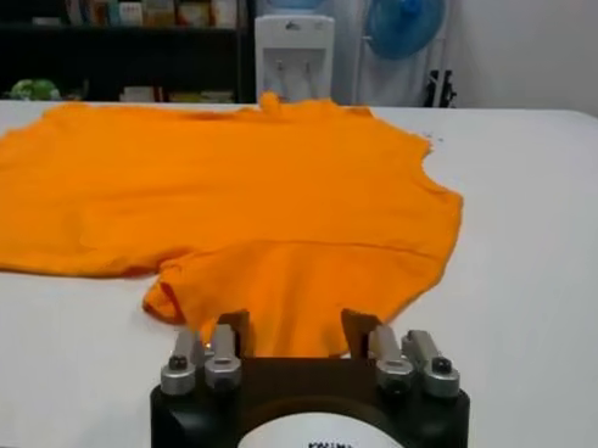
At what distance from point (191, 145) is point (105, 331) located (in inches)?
12.34

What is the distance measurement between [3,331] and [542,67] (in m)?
2.173

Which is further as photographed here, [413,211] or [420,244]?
[413,211]

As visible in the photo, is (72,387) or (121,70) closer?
(72,387)

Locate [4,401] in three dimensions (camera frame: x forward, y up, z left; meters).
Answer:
(0.181, -0.084, 0.139)

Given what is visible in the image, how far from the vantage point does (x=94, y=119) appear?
0.578 m

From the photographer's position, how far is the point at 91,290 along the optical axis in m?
0.252

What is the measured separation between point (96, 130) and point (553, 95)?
6.633ft

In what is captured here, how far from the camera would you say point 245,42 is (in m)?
1.785

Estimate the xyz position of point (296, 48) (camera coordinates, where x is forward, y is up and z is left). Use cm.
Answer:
(148.9, 64.7, 1.1)

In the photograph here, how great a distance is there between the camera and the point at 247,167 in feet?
1.436

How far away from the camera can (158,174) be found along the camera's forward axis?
1.358ft

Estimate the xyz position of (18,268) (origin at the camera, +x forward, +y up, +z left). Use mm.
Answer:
(268, -31, 195)

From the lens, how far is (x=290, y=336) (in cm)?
22.1

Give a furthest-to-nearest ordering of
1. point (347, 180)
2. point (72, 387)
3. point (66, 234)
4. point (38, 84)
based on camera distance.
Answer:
point (38, 84)
point (347, 180)
point (66, 234)
point (72, 387)

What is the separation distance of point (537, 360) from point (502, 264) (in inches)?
3.53

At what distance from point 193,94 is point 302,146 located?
5.071 ft

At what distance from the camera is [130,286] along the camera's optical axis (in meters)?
0.257

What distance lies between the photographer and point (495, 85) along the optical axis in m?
1.881

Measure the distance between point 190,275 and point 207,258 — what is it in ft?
0.083

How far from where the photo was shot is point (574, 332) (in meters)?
0.236

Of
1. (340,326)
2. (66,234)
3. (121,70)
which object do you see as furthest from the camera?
(121,70)

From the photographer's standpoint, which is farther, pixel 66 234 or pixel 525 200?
pixel 525 200
